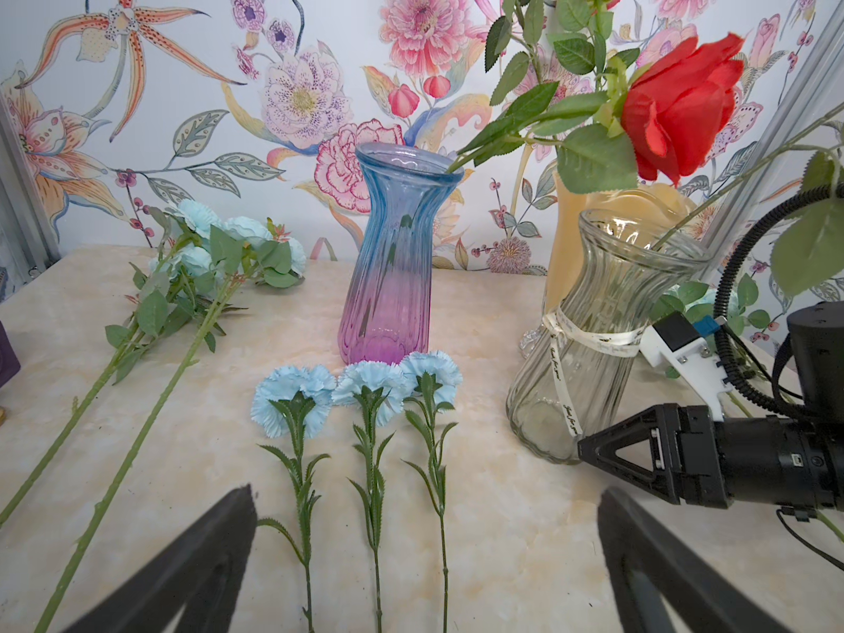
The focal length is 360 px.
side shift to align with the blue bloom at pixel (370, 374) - 5 centimetres left.
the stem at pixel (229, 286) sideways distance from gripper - 23 centimetres left.
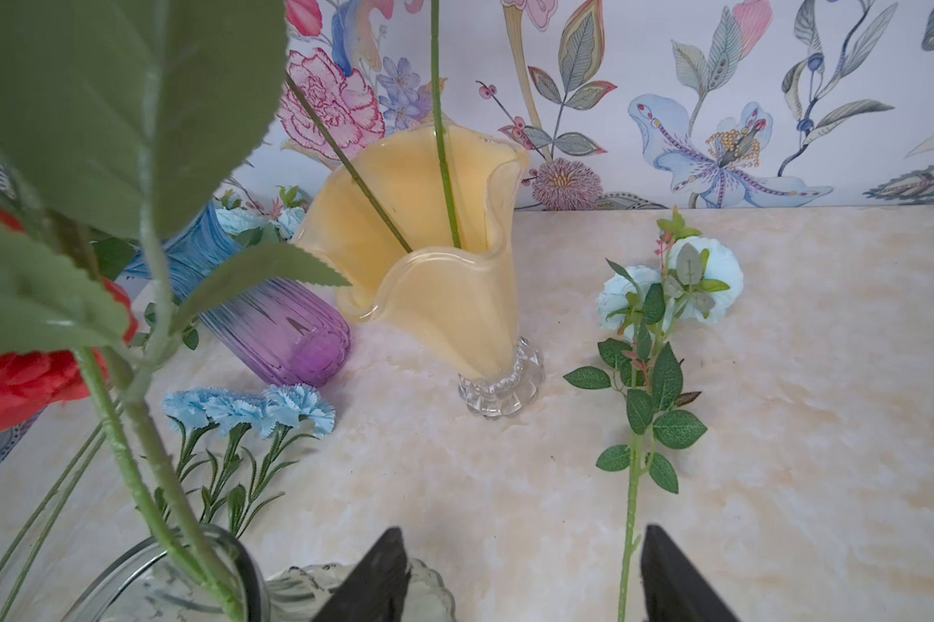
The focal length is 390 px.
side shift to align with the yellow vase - 4 centimetres left.
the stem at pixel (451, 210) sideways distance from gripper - 5 centimetres left.
